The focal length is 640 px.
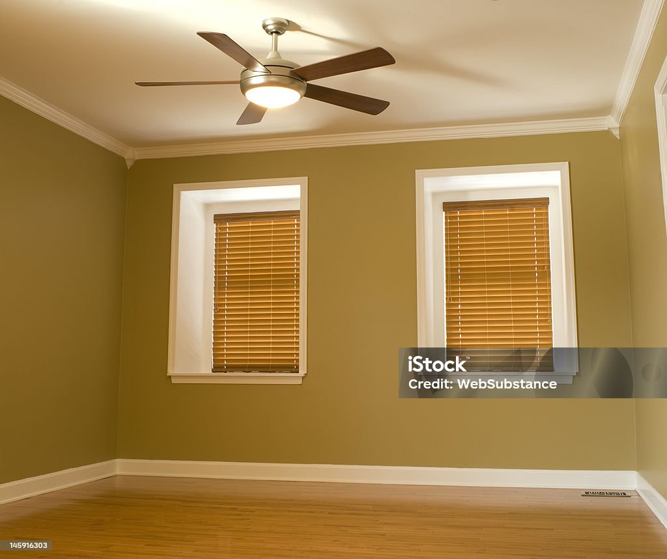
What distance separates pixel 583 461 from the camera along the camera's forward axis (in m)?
4.55

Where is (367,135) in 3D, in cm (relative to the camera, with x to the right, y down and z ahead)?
(26, -113, 507)

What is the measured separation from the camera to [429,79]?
13.5 feet

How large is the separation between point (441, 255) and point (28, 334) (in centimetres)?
313

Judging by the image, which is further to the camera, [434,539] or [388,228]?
[388,228]

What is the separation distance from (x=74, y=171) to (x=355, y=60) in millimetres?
2724

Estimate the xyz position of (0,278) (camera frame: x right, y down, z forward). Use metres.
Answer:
(-2.12, 0.00, 4.10)

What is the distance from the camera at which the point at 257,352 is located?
18.1 feet

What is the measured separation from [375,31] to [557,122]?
1921 mm

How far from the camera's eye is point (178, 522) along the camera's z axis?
3.70m

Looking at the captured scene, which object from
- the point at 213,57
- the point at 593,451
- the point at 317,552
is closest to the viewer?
the point at 317,552

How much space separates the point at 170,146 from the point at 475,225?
8.59ft

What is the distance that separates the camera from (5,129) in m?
4.17

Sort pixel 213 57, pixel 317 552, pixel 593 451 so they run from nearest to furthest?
pixel 317 552 < pixel 213 57 < pixel 593 451

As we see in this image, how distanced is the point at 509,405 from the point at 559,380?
0.40 metres

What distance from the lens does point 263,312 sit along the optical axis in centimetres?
555

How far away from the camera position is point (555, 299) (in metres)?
5.04

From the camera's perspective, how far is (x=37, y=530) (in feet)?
11.4

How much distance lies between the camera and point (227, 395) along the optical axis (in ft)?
16.8

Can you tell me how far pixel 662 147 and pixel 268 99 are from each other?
79.8 inches

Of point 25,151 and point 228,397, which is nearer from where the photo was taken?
point 25,151

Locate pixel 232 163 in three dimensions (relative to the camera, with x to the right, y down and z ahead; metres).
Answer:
(-0.84, -0.96, 5.36)

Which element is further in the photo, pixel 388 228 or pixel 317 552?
pixel 388 228
